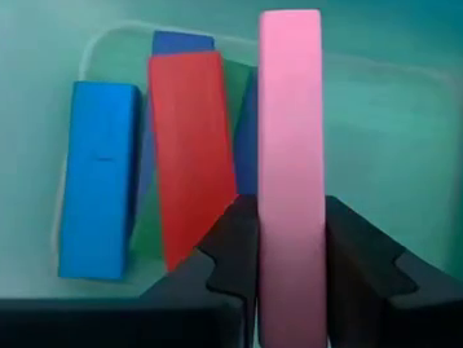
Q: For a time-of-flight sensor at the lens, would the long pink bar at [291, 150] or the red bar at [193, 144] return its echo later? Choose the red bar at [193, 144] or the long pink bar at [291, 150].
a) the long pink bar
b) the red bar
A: b
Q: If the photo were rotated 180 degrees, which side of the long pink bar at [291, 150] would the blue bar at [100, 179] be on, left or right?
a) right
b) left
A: a
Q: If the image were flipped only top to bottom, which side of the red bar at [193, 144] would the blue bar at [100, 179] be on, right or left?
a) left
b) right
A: a
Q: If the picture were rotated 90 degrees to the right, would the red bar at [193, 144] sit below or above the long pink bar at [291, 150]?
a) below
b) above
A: b
